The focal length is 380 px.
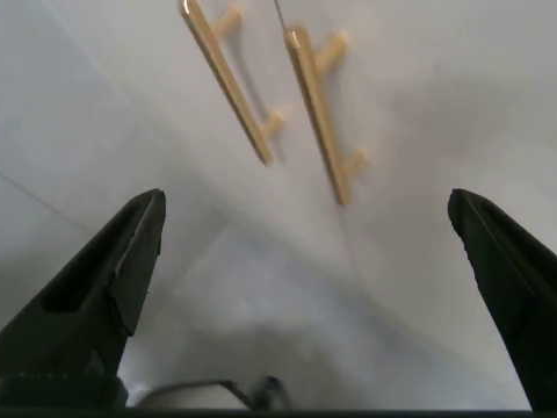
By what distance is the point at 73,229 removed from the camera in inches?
26.57

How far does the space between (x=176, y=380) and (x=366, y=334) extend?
0.427 metres

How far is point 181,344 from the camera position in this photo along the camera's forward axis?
0.882 metres

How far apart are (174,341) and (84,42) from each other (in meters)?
0.649

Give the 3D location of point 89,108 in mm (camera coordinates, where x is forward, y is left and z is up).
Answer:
(587, 289, 154)

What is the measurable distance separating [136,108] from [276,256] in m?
0.459

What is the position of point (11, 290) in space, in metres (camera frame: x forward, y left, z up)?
(0.650, 0.454, -0.139)

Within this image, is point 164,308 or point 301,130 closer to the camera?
point 301,130

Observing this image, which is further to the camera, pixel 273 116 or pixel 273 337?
pixel 273 337

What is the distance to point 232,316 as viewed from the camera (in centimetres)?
87.5

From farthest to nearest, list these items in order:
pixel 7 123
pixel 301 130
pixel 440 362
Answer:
pixel 440 362 > pixel 7 123 > pixel 301 130

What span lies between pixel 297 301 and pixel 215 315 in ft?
0.650

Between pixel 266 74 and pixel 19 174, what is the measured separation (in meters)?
0.463

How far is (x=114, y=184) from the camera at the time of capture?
68.2cm

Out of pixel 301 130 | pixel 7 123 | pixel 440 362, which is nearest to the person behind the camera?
pixel 301 130

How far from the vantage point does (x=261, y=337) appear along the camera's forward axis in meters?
0.832

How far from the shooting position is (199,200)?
2.782 feet

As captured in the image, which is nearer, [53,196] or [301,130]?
[301,130]

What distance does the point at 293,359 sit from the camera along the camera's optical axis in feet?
2.594

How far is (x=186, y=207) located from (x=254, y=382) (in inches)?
15.59

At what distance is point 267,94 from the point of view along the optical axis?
1.051ft

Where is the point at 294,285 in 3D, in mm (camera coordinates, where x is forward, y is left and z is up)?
(865, -36, -171)

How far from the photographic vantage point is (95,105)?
1.937ft
